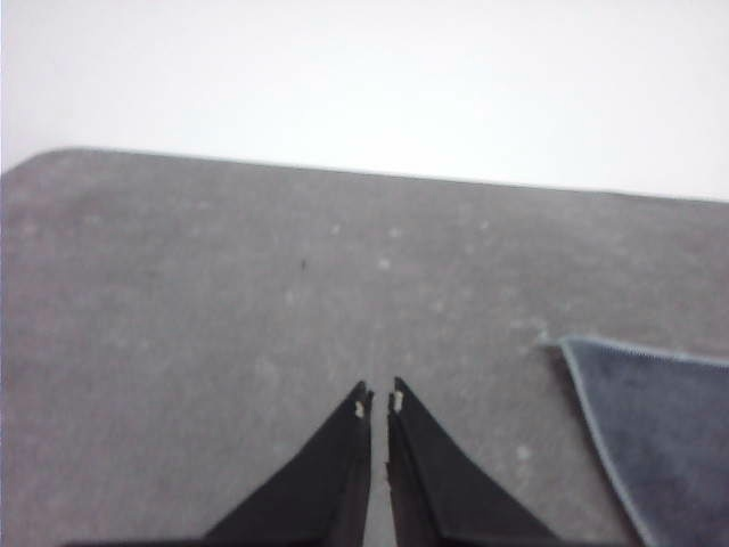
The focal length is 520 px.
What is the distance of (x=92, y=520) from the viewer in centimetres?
24.4

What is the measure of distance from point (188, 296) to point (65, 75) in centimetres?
43.1

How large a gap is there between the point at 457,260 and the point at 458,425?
9.28 inches

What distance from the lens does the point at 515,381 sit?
371 millimetres

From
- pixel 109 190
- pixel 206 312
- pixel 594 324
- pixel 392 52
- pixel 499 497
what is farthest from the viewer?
pixel 392 52

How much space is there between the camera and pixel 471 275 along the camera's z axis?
0.508 meters

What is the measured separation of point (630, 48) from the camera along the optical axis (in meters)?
0.671

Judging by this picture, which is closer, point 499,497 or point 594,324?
point 499,497

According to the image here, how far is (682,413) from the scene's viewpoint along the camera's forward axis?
360 millimetres

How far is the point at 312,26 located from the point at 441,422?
20.41 inches

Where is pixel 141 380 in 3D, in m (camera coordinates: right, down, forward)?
(-0.150, 0.068, 0.329)

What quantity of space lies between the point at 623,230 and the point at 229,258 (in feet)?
1.583

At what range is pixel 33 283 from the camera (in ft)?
1.345

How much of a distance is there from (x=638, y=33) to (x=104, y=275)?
2.221 ft

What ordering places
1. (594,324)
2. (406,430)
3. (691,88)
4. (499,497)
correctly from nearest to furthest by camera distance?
1. (499,497)
2. (406,430)
3. (594,324)
4. (691,88)

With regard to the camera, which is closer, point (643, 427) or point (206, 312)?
point (643, 427)

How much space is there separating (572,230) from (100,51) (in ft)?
2.038

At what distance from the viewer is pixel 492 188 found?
749mm

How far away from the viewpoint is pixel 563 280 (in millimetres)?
517

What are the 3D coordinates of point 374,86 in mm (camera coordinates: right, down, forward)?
(-7, -244, 678)

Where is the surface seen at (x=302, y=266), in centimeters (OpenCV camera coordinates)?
(-7.2, -0.6, 48.3)

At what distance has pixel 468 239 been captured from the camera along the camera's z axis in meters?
0.580
